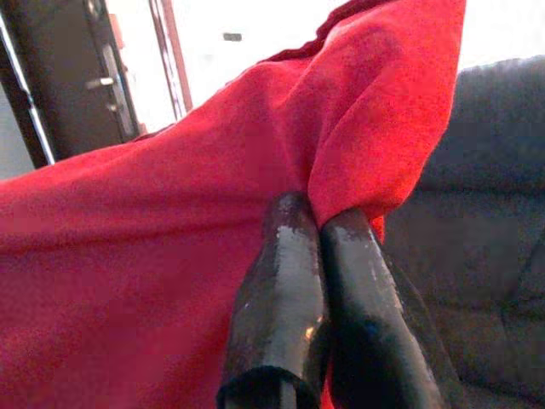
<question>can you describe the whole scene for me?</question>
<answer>a red cloth is stretched and bunched up where two shiny black gripper fingers hold it. on the right there's dark grey upholstered furniture that looks like a couch. in the background there's a dark door with a metal handle and a bright, washed-out wall.</answer>
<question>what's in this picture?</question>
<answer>a black two-fingered gripper is pinching a piece of red cloth, with a dark grey couch and a door behind it.</answer>
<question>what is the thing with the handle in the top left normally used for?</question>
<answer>it's a door, used for going in and out of a room or closing it off.</answer>
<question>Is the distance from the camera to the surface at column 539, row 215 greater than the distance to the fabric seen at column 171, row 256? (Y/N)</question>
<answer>Y</answer>
